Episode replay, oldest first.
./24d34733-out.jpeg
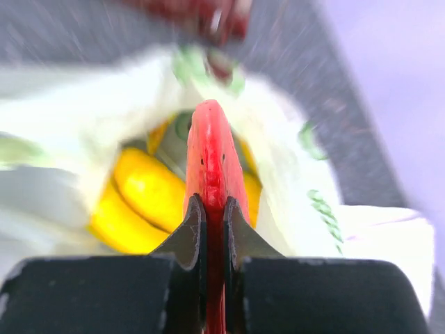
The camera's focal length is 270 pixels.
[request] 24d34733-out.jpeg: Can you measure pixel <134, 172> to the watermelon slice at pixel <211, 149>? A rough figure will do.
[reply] 0.17m
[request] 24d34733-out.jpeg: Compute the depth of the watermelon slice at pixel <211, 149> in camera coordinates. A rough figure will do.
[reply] 0.13m
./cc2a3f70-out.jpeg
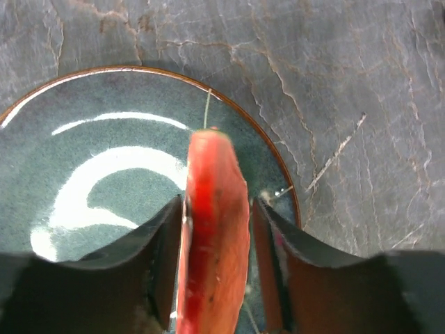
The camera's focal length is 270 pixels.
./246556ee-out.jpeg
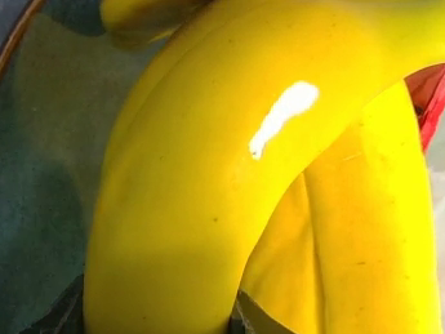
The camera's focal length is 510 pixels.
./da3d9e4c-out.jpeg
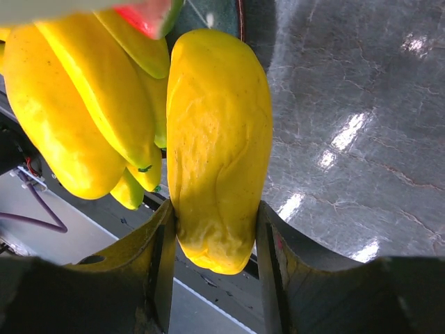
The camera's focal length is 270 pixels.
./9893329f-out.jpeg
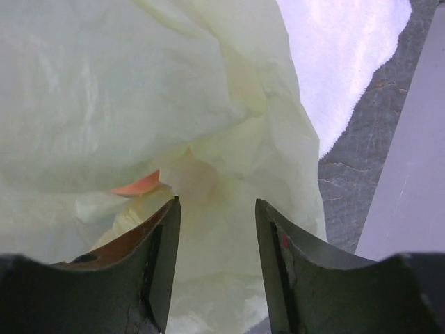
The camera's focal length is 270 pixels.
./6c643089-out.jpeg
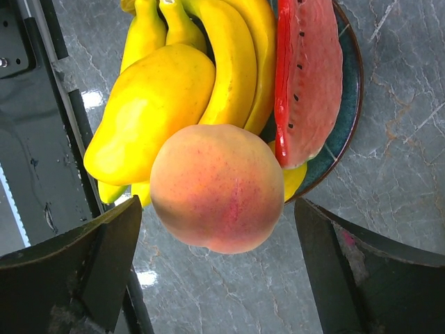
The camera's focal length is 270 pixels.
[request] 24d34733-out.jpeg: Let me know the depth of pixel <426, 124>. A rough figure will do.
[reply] 0.37m
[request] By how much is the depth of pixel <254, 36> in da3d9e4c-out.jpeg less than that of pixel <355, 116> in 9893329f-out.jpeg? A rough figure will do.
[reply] 0.13m
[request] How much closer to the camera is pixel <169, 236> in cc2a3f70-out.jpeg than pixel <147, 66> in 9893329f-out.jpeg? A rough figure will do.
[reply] 0.06m
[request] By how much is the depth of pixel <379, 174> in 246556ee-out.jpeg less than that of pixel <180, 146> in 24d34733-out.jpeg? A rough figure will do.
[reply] 0.18m
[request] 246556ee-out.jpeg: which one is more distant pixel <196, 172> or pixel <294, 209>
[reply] pixel <294, 209>
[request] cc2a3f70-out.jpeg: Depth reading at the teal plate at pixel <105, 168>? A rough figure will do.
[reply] 0.18m
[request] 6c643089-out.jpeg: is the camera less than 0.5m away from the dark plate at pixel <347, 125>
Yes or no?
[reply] yes
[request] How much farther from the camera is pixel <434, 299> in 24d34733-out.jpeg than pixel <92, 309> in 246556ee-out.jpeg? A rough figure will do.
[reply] 0.39m
